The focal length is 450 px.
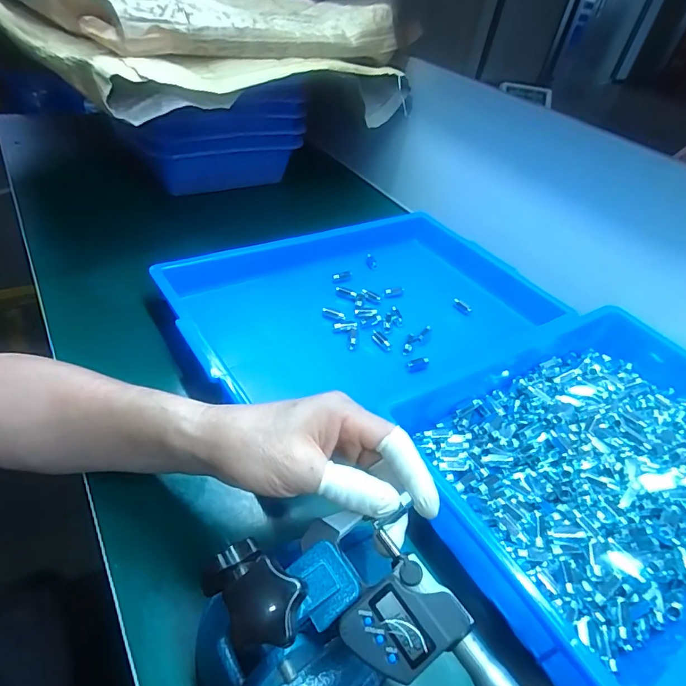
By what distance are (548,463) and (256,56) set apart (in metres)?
0.539

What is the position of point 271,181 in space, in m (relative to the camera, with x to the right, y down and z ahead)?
(-0.127, -0.289, 0.801)

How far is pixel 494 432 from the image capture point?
42.6 cm

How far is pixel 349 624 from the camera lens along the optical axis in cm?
22.6

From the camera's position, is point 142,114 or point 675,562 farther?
point 142,114

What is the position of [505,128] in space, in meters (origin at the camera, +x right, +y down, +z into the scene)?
(0.217, -0.286, 0.599)

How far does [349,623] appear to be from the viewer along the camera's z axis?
8.91 inches

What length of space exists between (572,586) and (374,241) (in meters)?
0.484

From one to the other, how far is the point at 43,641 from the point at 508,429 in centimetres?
46.2

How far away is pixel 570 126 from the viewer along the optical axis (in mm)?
532

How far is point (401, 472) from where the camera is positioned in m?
0.266

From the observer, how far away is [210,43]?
0.488 meters

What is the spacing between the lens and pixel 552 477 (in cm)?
38.6

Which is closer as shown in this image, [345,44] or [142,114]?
[142,114]

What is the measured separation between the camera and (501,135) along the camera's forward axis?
60.9 cm

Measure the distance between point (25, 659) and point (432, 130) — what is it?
806 millimetres

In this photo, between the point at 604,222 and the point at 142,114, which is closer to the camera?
the point at 142,114

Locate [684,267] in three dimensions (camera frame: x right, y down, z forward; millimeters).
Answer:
(387, -85, 508)

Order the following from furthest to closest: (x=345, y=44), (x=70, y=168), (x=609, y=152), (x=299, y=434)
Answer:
(x=70, y=168) → (x=345, y=44) → (x=609, y=152) → (x=299, y=434)

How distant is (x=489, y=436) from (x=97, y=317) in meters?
0.457

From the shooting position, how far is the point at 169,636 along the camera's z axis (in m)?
0.284

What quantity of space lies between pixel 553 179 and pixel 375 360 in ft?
1.110

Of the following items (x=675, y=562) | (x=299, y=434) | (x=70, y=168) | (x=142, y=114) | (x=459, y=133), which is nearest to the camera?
(x=299, y=434)
